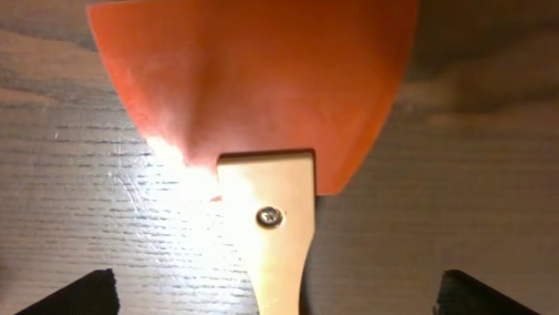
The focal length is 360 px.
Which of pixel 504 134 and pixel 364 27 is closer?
pixel 364 27

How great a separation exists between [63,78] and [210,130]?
0.196 ft

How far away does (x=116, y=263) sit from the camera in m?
0.16

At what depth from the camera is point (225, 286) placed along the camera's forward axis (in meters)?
0.17

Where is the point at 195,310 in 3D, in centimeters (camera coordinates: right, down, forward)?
(-4.2, 7.5, 17.4)

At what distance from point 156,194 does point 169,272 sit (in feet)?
0.14

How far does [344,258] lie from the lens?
0.16 meters

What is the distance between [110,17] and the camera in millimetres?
104

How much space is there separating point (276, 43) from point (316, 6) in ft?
0.05

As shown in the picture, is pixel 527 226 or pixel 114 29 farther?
pixel 527 226

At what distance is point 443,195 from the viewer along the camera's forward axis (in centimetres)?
14.8

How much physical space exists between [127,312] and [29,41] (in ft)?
0.42

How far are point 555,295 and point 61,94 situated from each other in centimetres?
23.4

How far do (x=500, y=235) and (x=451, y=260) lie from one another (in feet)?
0.08

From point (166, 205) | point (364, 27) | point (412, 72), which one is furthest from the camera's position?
point (166, 205)

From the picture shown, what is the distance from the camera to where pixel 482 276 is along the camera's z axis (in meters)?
0.17

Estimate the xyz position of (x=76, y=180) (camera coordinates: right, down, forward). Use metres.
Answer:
(-0.083, 0.009, 0.145)

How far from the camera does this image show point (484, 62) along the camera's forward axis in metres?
0.13

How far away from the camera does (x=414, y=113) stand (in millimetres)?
134

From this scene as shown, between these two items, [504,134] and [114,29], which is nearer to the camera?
[114,29]

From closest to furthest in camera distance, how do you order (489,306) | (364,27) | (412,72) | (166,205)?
1. (489,306)
2. (364,27)
3. (412,72)
4. (166,205)

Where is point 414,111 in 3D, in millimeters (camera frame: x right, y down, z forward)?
(50, -17, 133)

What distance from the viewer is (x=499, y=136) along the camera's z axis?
0.451 feet
